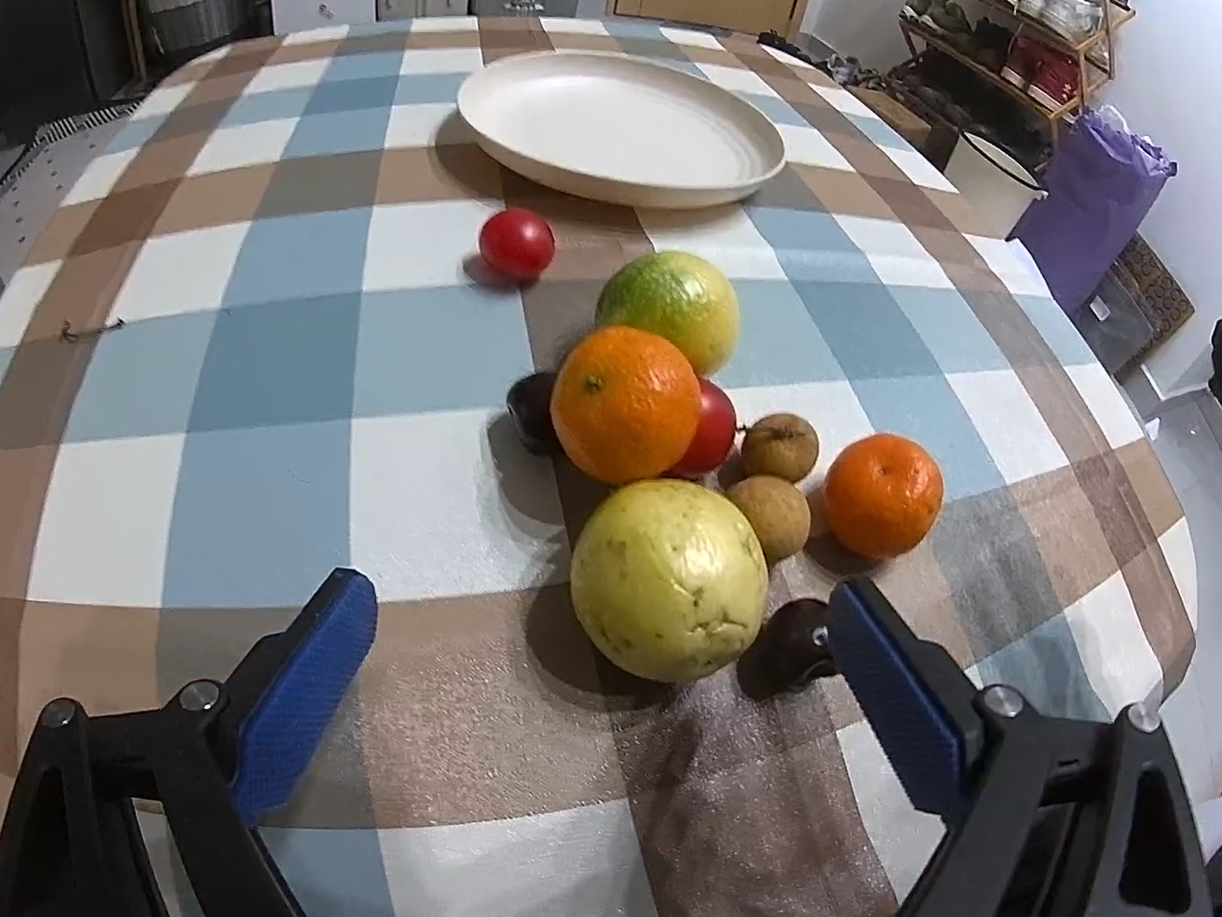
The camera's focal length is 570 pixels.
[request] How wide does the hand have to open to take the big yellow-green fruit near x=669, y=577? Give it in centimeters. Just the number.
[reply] 4.6
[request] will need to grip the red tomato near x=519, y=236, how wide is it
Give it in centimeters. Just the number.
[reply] 3.1
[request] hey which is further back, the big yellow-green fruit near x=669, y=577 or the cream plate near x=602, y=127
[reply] cream plate
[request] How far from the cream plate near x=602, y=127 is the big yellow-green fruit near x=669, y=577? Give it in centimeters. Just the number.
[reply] 29.9
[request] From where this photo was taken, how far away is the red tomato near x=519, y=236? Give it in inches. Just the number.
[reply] 8.5
